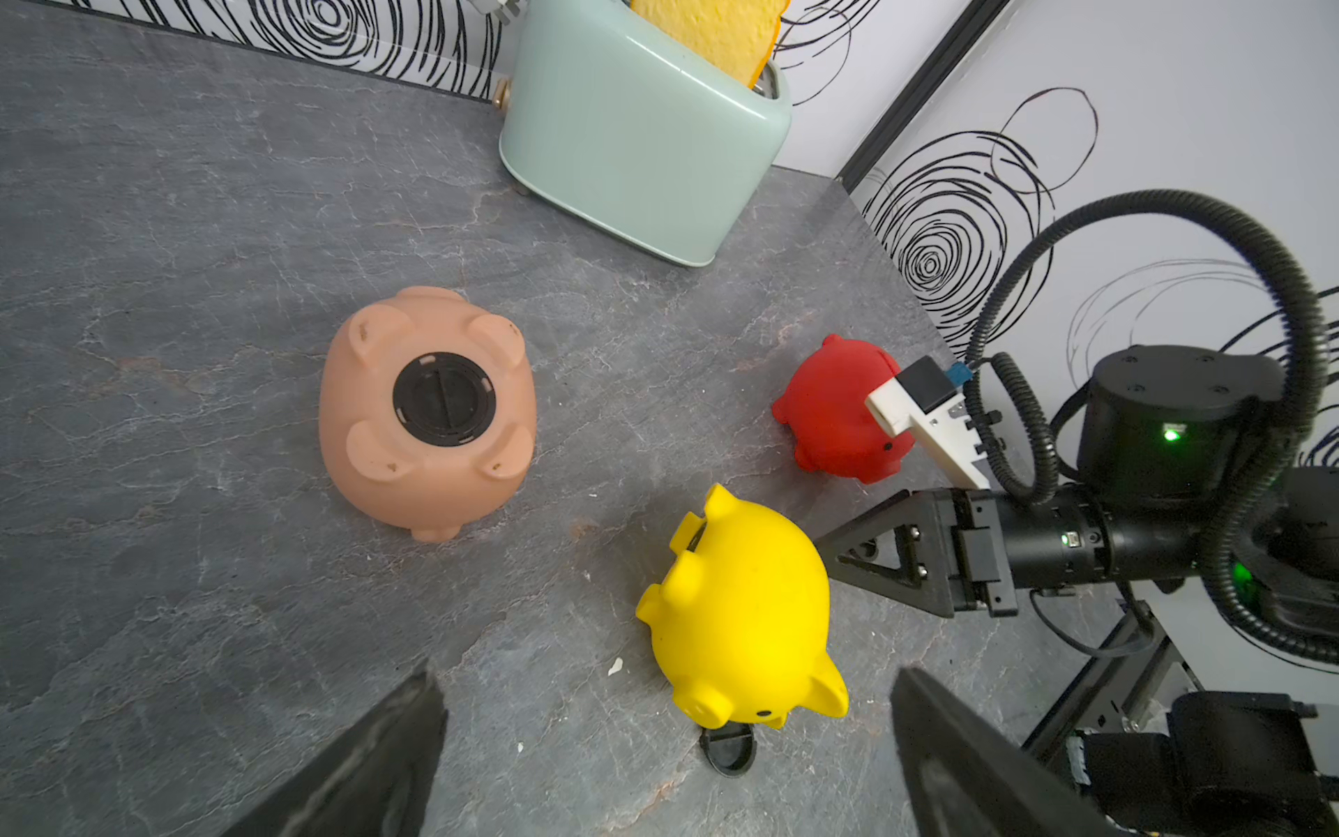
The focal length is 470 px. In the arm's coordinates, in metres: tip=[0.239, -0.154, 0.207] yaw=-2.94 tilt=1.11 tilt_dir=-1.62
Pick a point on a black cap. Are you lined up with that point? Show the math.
Black cap: pixel (443, 396)
Spot straight below the gripper: (498, 727)
Gap right in the image ~ -0.062 m
Gap up in the image ~ 0.122 m
Image right, in the arm's axes = (cos(yaw), sin(yaw)) = (cos(-2.94), sin(-2.94)) = (-0.980, -0.200)
Image up, in the arm's axes = (-sin(yaw), cos(yaw)) = (0.200, -0.980)
Move = gap right * image right + gap up * image up = -0.062 * (-0.980, -0.200) + 0.122 * (0.200, -0.980) = (0.085, -0.107) m
Goal = tip + move = (0.239, -0.154) + (0.085, -0.107) = (0.324, -0.261) m
Length of the move = sqrt(0.085**2 + (-0.107)**2) = 0.137 m
Lined up (within 0.02 m)? 0.137 >= 0.02, so no
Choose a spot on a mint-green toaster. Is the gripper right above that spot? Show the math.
Mint-green toaster: pixel (639, 137)
Spot straight below the gripper: (498, 727)
Gap right in the image ~ 0.024 m
Gap up in the image ~ 0.381 m
Image right, in the arm's axes = (cos(yaw), sin(yaw)) = (cos(-2.94), sin(-2.94)) = (-0.980, -0.200)
Image up, in the arm's axes = (-sin(yaw), cos(yaw)) = (0.200, -0.980)
Move = gap right * image right + gap up * image up = 0.024 * (-0.980, -0.200) + 0.381 * (0.200, -0.980) = (0.053, -0.378) m
Goal = tip + move = (0.239, -0.154) + (0.053, -0.378) = (0.292, -0.532) m
Length of the move = sqrt(0.053**2 + (-0.378)**2) = 0.382 m
Lined up (within 0.02 m)? 0.382 >= 0.02, so no
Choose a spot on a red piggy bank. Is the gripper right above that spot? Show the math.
Red piggy bank: pixel (844, 446)
Spot straight below the gripper: (498, 727)
Gap right in the image ~ 0.233 m
Gap up in the image ~ 0.186 m
Image right, in the arm's axes = (cos(yaw), sin(yaw)) = (cos(-2.94), sin(-2.94)) = (-0.980, -0.200)
Image up, in the arm's axes = (-sin(yaw), cos(yaw)) = (0.200, -0.980)
Move = gap right * image right + gap up * image up = 0.233 * (-0.980, -0.200) + 0.186 * (0.200, -0.980) = (-0.191, -0.229) m
Goal = tip + move = (0.239, -0.154) + (-0.191, -0.229) = (0.048, -0.383) m
Length of the move = sqrt((-0.191)**2 + (-0.229)**2) = 0.298 m
Lined up (within 0.02 m)? 0.298 >= 0.02, so no
